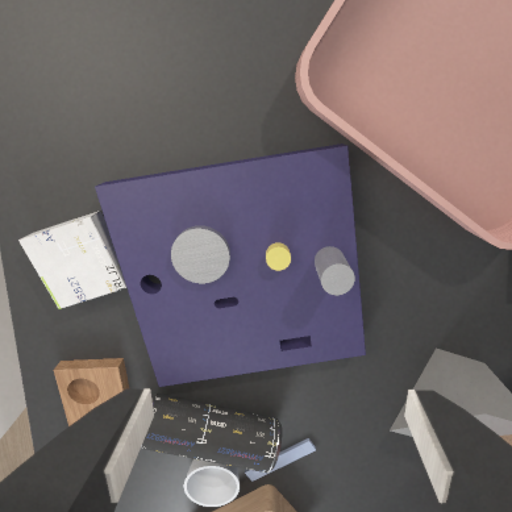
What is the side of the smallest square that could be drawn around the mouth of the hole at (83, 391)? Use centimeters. 3.1
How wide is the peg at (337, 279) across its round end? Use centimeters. 2.6
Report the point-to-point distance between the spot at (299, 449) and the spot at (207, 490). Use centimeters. 11.5
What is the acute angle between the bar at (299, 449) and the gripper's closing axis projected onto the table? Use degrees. 31
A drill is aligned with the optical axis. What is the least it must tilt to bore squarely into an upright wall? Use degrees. 72
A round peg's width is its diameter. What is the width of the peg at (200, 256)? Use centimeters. 4.8
